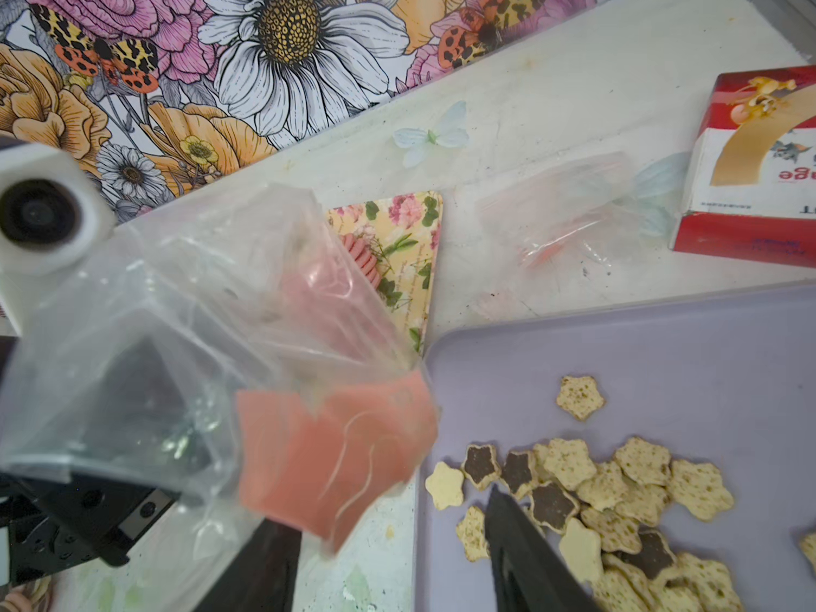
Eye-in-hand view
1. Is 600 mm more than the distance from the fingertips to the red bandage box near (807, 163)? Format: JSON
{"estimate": true}
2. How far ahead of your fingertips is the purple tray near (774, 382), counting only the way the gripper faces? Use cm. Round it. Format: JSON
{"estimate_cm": 12}
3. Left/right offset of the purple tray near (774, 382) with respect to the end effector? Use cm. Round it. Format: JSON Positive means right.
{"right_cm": 23}
